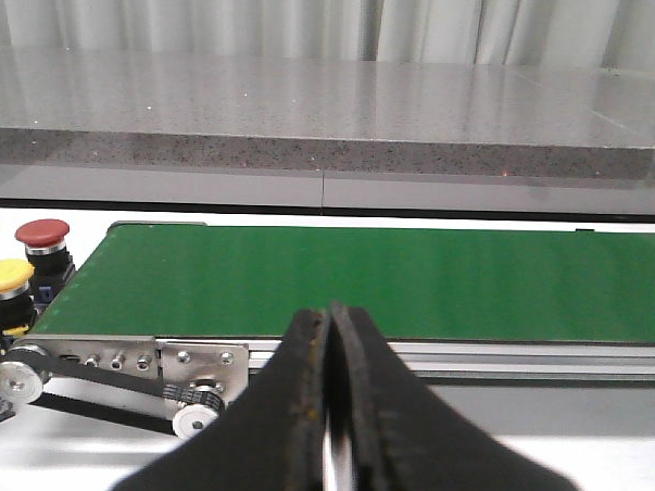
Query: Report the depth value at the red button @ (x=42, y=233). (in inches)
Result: 16.3 inches
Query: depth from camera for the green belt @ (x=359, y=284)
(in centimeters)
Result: 37.0 centimeters
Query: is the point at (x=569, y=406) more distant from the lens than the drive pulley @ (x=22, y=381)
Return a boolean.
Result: True
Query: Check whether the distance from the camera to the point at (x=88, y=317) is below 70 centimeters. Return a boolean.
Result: True
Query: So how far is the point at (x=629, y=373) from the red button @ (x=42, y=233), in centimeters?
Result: 41.8 centimeters
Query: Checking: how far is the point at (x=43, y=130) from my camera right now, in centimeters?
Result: 58.7 centimeters
